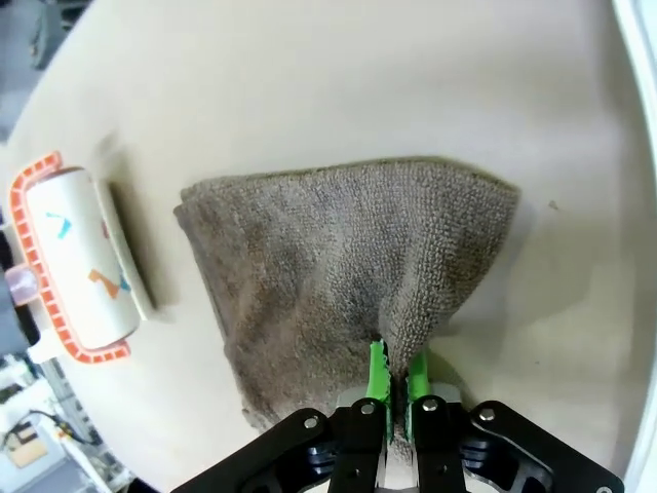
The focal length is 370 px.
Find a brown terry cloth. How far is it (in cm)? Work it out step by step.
Position in the image: (329, 258)
Endpoints: (334, 167), (403, 377)
Apparent size = √((403 - 334)² + (377 - 167)²) = 221 px
Real size ≈ 8.1 cm
Depth = focal length × real size / apparent size = 370 × 8.1 / 221 = 13.6 cm
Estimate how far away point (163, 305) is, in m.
0.246
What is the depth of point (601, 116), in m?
0.089
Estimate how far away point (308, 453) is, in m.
0.090
